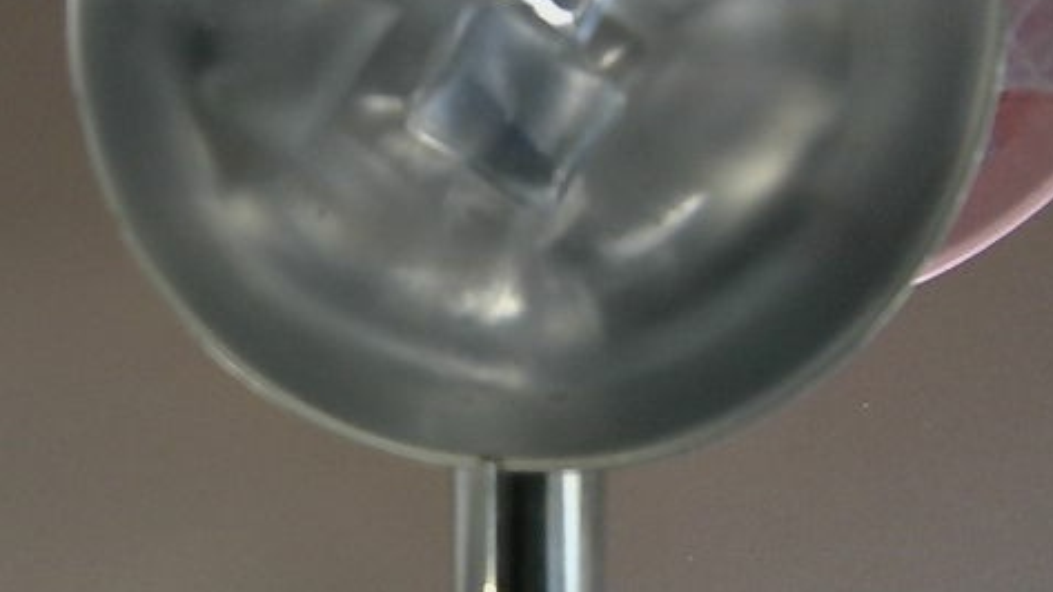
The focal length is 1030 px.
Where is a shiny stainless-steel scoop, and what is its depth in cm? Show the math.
Position in the image: (537, 87)
Opposite edges: (156, 275), (909, 275)
Span in the image = 909 − 156 = 753 px
Actual span ≈ 7.7 cm
Distance = focal length × actual span / span in the image = 1030 × 7.7 / 753 = 10.5 cm
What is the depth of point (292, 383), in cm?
10.7
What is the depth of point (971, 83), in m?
0.11
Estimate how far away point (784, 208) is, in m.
0.11
